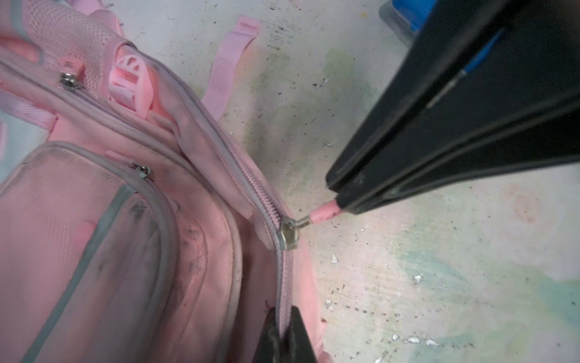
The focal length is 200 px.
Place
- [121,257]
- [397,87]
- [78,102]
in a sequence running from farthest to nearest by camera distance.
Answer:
[78,102] > [121,257] > [397,87]

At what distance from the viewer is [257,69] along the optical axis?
20.1 centimetres

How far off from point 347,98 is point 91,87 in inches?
8.16

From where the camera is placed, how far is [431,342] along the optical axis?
0.478 feet

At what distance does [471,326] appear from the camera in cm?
14.6

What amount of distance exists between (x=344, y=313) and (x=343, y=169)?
0.425 ft

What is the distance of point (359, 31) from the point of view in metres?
0.202

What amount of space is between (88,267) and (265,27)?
239 millimetres

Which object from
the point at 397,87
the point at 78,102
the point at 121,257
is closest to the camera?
the point at 397,87

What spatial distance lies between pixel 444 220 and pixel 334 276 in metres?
0.098

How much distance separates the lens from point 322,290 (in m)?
0.157

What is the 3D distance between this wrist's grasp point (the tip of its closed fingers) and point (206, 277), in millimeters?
47

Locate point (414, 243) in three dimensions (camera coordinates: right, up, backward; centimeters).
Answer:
(10.4, -3.3, -15.9)

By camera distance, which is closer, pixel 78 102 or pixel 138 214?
pixel 138 214

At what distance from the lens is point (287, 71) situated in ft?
0.651

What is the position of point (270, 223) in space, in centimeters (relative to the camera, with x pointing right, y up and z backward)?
(-0.5, -1.1, -8.9)

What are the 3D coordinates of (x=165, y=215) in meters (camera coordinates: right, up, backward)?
(-0.062, -0.008, -0.108)

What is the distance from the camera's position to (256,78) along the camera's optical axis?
19.9cm

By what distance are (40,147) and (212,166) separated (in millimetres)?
126

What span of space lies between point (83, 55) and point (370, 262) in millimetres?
266

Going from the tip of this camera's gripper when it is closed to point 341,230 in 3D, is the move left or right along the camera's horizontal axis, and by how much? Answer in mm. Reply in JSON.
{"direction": "right", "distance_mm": 49}

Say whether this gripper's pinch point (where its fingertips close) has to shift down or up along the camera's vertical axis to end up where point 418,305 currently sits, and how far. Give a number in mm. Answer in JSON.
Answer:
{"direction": "down", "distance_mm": 23}

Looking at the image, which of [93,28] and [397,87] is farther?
[93,28]

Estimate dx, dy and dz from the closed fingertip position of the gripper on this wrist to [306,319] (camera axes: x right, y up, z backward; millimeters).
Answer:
(14, -10, -16)

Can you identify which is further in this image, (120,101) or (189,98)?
(120,101)

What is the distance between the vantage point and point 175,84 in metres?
0.133

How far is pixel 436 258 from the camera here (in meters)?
0.156
